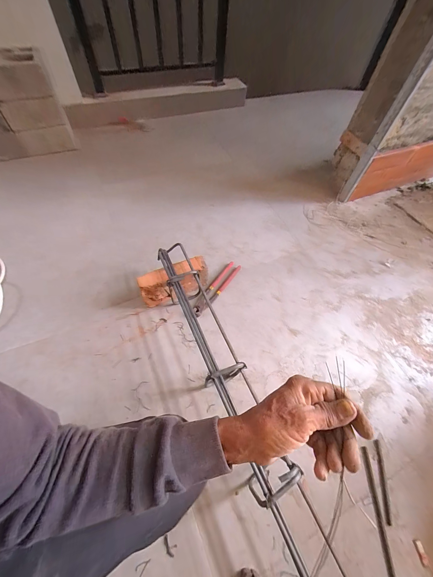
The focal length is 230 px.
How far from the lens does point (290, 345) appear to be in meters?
0.628

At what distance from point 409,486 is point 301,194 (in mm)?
969

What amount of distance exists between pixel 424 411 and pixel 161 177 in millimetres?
1226

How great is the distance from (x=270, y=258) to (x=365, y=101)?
1.957 feet

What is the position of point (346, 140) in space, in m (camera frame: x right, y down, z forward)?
(0.482, -0.546, 0.862)

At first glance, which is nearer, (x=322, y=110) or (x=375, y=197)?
(x=375, y=197)

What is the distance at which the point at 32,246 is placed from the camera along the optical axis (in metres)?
0.787

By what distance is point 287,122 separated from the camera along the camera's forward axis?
1298 mm

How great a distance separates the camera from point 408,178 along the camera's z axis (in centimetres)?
100.8

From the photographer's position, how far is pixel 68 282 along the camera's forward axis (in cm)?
71.5

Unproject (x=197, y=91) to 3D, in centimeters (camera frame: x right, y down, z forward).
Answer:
(-10.7, -112.9, 133.1)

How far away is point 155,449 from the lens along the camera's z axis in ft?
0.781

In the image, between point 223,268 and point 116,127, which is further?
point 116,127

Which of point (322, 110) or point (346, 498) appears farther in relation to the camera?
point (322, 110)

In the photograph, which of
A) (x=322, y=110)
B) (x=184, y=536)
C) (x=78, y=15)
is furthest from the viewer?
(x=322, y=110)

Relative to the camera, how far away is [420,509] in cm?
46.0

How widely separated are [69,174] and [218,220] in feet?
2.317

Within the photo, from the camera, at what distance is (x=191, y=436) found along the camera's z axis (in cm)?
24.9

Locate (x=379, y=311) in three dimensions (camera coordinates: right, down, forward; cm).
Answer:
(48.8, 7.0, 69.9)

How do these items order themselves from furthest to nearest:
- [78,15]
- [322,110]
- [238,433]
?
1. [322,110]
2. [78,15]
3. [238,433]

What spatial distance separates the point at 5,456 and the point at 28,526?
0.260 ft

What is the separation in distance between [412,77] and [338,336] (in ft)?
2.373

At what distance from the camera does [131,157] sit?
3.789 ft
